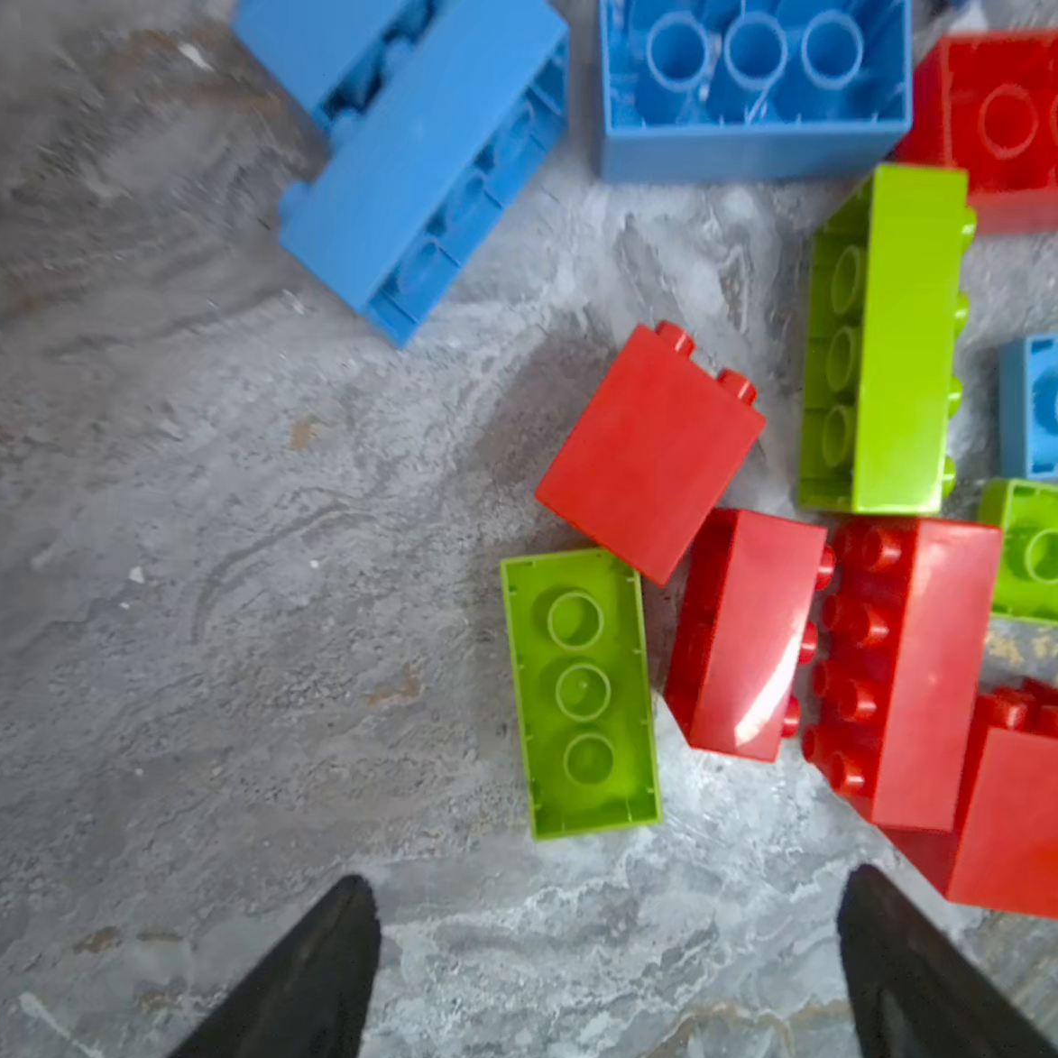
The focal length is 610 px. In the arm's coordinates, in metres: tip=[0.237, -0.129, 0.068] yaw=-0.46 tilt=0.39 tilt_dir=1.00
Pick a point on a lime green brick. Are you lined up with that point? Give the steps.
Lime green brick: at (584, 693)
Going straight down, the gripper lands at: (590, 764)
Error right in the image ≈ -0.001 m
Error up in the image ≈ 0.016 m
Image right, in the arm's axes = (cos(yaw), sin(yaw)) = (cos(-0.46), sin(-0.46)) = (0.896, -0.444)
Image up, in the arm's axes = (-sin(yaw), cos(yaw)) = (0.444, 0.896)
Move = error right · image right + error up · image up = -0.001 · (0.896, -0.444) + 0.016 · (0.444, 0.896) = (0.006, 0.015) m
Goal = tip + move = (0.237, -0.129) + (0.006, 0.015) = (0.243, -0.114) m
Length of the move = √(0.006² + 0.015²) = 0.016 m
Lined up (within 0.02 m)? 0.016 < 0.02, so yes
